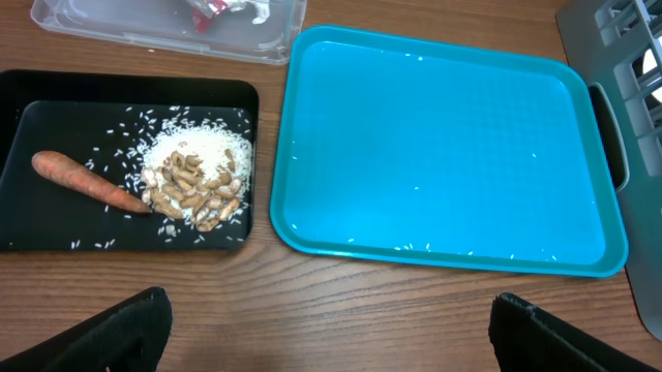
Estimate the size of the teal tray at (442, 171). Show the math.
Actual span ≈ 41.0 cm
Opposite edges: (280, 135), (608, 170)
Span in the image = √((608 − 280)² + (170 − 135)²) = 330 px
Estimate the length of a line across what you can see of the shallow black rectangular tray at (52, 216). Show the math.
Actual span ≈ 18.1 cm
Opposite edges: (129, 75), (129, 249)
Span in the image = 249 − 75 = 174 px
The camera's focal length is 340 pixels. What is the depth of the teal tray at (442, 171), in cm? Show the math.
Distance from the camera = focal length × actual span ÷ span in the image = 340 × 41.0 ÷ 330 = 42.2 cm
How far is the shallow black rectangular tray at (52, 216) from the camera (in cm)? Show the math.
Distance from the camera = focal length × actual span ÷ span in the image = 340 × 18.1 ÷ 174 = 35.4 cm
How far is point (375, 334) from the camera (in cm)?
33.2
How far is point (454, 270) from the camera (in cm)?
36.5
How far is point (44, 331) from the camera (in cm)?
29.7
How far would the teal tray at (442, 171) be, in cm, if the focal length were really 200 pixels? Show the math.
Distance from the camera = focal length × actual span ÷ span in the image = 200 × 41.0 ÷ 330 = 24.8 cm
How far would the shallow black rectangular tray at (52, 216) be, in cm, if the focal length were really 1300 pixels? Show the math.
Distance from the camera = focal length × actual span ÷ span in the image = 1300 × 18.1 ÷ 174 = 135.2 cm
